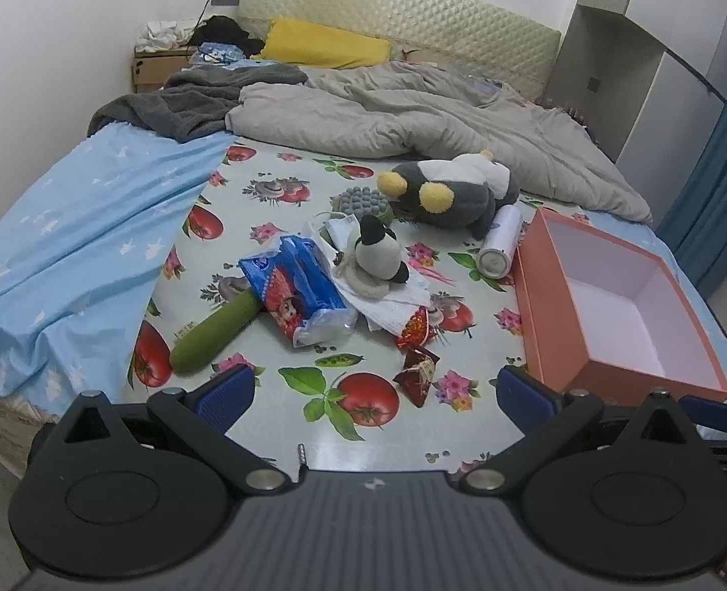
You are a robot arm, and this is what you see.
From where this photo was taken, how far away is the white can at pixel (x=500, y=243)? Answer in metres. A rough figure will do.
~0.59 metres
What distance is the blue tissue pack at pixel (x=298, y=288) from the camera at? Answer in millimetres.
~421 millimetres
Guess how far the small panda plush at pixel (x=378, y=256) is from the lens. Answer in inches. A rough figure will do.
~17 inches
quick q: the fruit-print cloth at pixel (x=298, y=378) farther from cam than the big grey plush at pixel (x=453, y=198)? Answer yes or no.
no
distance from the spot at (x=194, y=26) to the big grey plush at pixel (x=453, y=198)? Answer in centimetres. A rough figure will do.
~182 centimetres
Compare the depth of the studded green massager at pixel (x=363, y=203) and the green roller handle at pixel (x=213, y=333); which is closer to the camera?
the green roller handle
